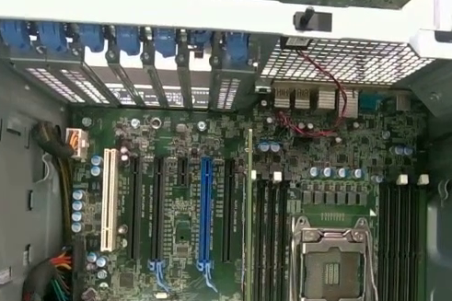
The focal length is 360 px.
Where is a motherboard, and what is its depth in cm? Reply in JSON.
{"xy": [209, 214], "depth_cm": 32.0}
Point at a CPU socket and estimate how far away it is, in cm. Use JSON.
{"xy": [332, 273], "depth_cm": 32.9}
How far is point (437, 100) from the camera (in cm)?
27.4
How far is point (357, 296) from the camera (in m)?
0.33
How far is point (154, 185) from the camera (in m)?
0.31
